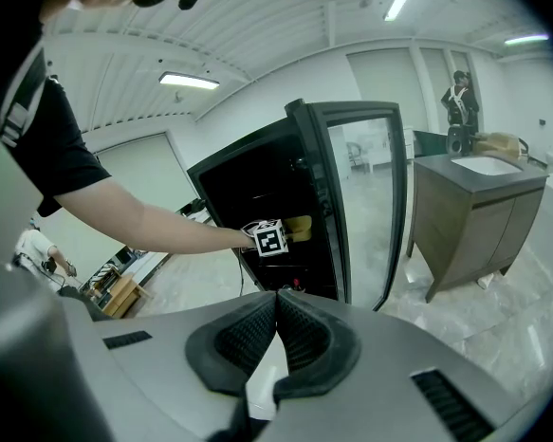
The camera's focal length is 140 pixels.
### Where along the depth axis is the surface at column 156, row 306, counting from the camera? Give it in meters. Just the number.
1.464

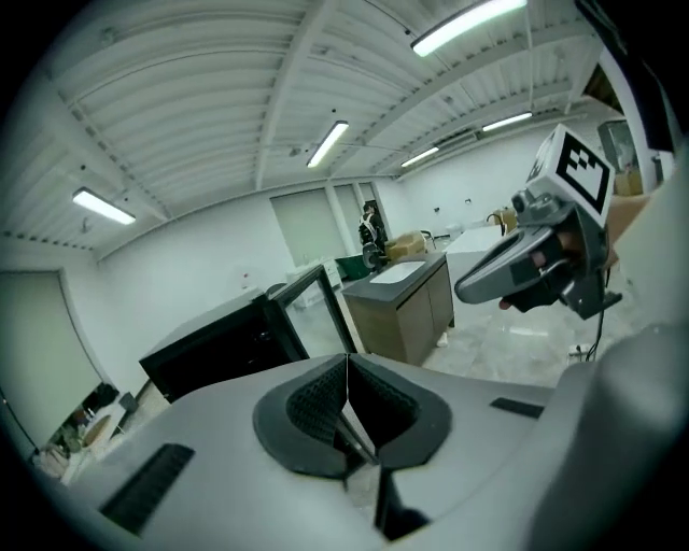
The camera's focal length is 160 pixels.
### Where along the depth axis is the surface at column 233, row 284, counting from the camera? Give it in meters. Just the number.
2.850

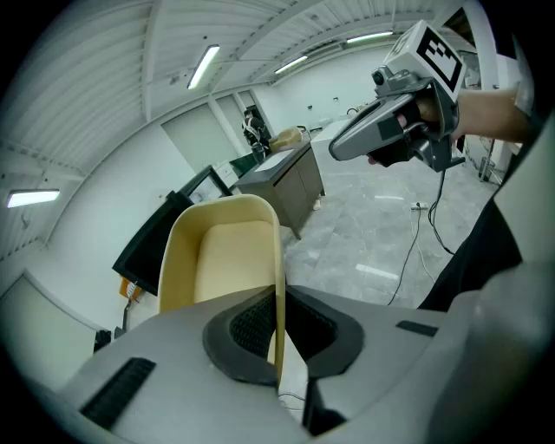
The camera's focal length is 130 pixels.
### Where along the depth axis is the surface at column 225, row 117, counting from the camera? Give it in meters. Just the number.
3.285

